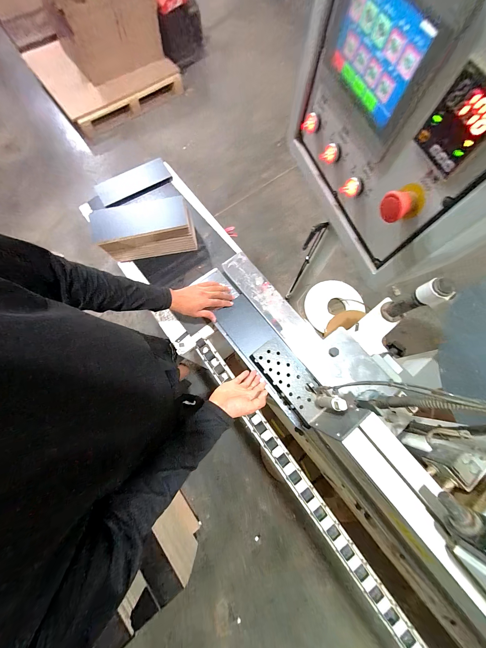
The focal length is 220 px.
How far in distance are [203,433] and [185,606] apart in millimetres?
1543

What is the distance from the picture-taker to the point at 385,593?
1.789ft

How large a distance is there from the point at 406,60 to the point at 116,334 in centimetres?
58.2

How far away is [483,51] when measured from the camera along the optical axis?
0.193 metres

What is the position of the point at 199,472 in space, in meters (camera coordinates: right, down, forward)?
(-0.247, 0.837, 1.250)

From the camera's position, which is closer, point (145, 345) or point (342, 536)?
point (145, 345)

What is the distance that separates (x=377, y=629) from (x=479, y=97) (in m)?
2.169

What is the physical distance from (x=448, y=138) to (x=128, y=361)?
23.15 inches

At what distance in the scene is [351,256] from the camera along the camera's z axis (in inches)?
70.94

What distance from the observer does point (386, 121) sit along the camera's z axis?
0.289 meters

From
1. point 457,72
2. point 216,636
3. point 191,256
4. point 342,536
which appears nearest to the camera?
point 457,72

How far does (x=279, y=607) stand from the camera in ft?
4.031

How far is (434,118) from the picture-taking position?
23.7cm

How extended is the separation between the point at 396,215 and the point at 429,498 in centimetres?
45.0

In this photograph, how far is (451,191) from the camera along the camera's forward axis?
0.253m

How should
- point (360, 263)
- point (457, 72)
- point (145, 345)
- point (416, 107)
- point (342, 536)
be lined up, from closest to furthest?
point (457, 72) → point (416, 107) → point (145, 345) → point (342, 536) → point (360, 263)

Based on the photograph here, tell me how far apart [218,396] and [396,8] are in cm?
62.9

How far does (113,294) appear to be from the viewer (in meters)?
0.536

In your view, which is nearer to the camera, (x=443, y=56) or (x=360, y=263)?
(x=443, y=56)

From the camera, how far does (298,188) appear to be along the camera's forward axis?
6.210 feet

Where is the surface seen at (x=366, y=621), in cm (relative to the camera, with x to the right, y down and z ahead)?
(69.8, 168.3, 125.6)

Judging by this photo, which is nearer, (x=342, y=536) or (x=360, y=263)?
(x=342, y=536)

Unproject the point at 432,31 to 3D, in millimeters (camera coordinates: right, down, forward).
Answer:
(186, -286, 217)
